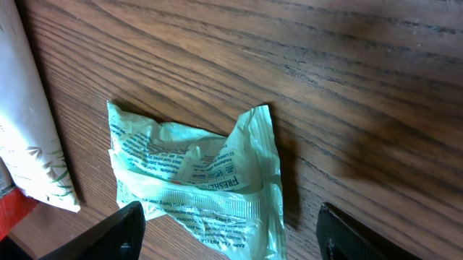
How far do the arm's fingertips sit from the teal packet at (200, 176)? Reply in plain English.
Measured at the fingertips, my distance to the teal packet at (200, 176) is 23 mm.
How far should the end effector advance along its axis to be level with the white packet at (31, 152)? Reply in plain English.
Counting only the direction the gripper points, the white packet at (31, 152) is ahead of the jaw tips by 84 mm.
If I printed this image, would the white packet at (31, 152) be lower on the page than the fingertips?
No.
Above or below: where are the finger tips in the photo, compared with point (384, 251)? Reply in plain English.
In the photo, the finger tips are above point (384, 251).
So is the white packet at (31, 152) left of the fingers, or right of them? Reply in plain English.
For alignment with the white packet at (31, 152), the direction of travel is left.
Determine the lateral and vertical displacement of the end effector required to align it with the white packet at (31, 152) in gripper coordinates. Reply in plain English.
The alignment correction needed for the white packet at (31, 152) in gripper coordinates is 155 mm left and 21 mm down.
